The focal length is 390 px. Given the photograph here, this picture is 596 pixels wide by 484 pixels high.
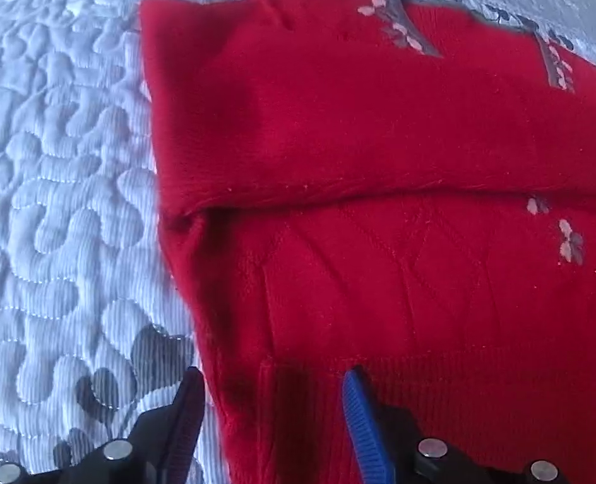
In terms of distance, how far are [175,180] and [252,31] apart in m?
0.119

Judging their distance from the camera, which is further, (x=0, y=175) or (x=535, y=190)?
(x=535, y=190)

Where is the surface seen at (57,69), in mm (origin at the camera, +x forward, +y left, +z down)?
(183, 140, -107)

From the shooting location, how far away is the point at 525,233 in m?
0.189

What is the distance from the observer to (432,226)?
175 millimetres

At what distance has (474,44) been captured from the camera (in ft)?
0.871

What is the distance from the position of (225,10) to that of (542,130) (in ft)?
0.742

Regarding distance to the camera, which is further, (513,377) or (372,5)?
(372,5)

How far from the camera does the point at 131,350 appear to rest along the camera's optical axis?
0.133 metres

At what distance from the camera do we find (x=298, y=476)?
0.120 m

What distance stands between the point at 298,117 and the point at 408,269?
0.296 feet

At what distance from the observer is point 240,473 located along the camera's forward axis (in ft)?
0.390

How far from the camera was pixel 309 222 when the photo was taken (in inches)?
6.52

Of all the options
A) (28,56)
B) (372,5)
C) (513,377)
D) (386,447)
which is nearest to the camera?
(386,447)

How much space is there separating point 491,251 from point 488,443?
0.300ft

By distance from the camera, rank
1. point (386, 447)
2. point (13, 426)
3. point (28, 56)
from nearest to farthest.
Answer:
point (386, 447) < point (13, 426) < point (28, 56)

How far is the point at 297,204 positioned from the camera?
0.548 ft

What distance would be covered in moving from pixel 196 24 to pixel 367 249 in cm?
16.8

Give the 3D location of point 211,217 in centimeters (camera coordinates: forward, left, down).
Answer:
(15.6, 3.5, -1.0)

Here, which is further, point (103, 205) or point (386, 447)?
point (103, 205)

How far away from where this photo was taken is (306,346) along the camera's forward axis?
14.3cm

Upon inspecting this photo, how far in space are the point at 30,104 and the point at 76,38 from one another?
0.058m

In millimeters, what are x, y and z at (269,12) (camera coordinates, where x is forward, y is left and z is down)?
(224, 16, -152)
